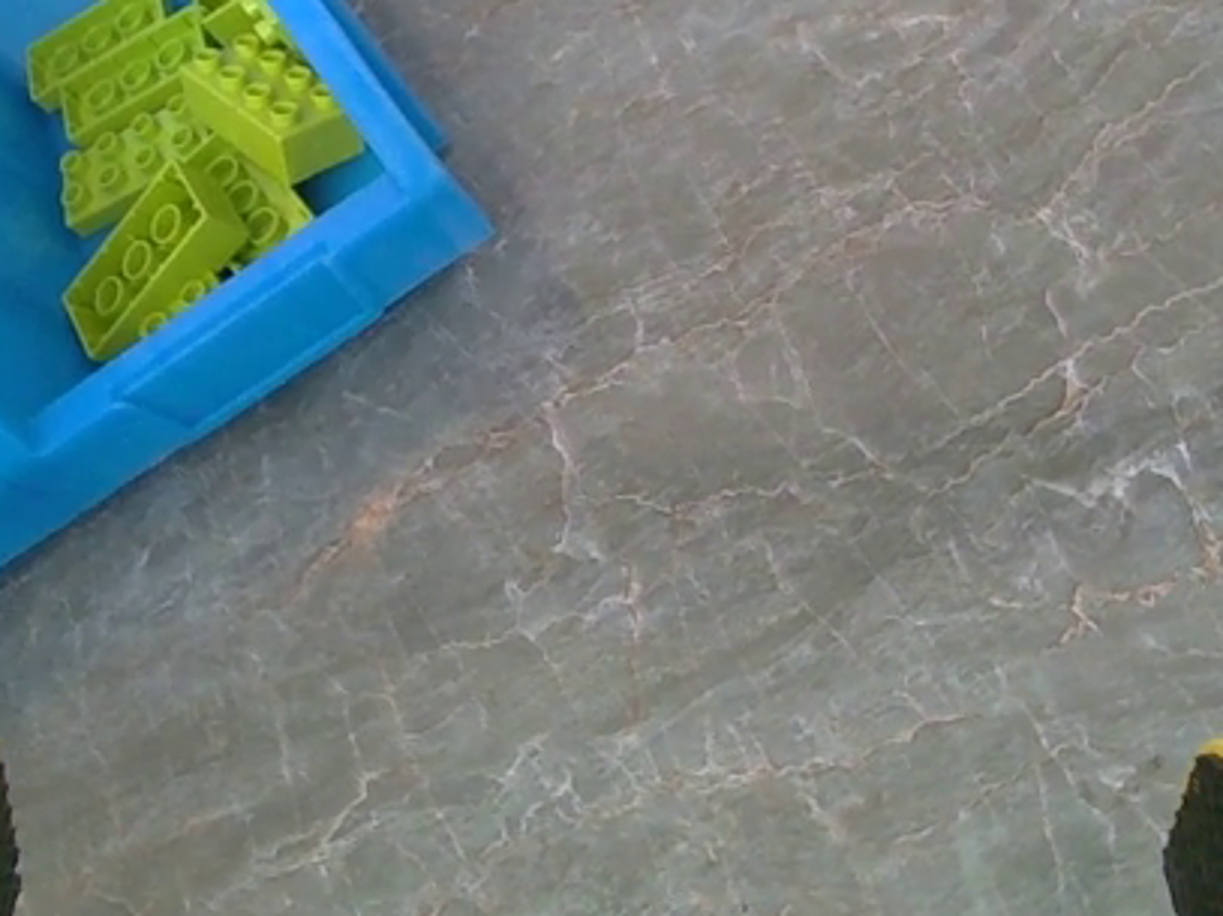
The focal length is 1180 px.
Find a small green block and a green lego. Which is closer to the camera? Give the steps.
Small green block: at (64, 52), depth ≈ 47.0 cm
Green lego: at (175, 238), depth ≈ 37.5 cm
Comparison: 37.5 < 47.0
Answer: green lego
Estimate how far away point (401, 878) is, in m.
0.299
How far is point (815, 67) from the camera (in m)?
0.356
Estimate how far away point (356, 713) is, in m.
0.323
